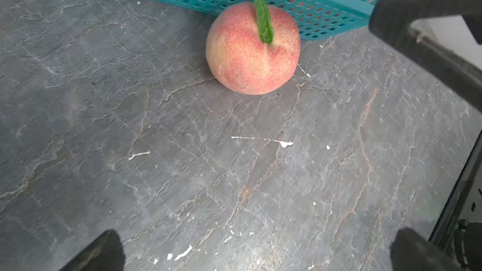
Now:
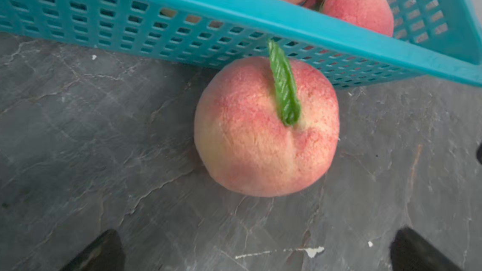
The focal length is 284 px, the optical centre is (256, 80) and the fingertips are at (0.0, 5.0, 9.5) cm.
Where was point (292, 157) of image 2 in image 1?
[267, 61]
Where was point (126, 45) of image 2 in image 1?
out of view
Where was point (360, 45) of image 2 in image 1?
out of view
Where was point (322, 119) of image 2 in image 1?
[287, 41]
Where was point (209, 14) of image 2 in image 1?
out of view
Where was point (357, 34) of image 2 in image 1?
out of view
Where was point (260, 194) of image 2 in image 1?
[247, 89]
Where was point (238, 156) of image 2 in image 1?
[234, 56]
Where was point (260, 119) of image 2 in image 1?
[247, 35]
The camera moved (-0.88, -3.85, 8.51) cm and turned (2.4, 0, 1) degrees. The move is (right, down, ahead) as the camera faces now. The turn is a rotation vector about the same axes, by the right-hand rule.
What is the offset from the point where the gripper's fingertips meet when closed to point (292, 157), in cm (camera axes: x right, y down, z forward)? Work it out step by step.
In image 1: (267, 61)
Lens distortion: small, but non-square pixels can throw off triangulation
Depth ~ 13.5 cm
Right of the camera ~ 1.7 cm
Down from the camera ~ 3.4 cm
From the fingertips = (right, down, depth) - fingertips = (1.7, 3.4, 13.5) - (0.0, 5.0, 9.5) = (1.7, -1.6, 4.0) cm
Is that point where the fingertips would close? no
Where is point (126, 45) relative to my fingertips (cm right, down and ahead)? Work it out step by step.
In image 1: out of view, so can't triangulate
Depth ~ 15.8 cm
Right of the camera ~ -7.2 cm
Down from the camera ~ -1.8 cm
From the fingertips = (right, down, depth) - fingertips = (-7.2, -1.8, 15.8) - (0.0, 5.0, 9.5) = (-7.2, -6.8, 6.3) cm
Is that point where the fingertips would close? no
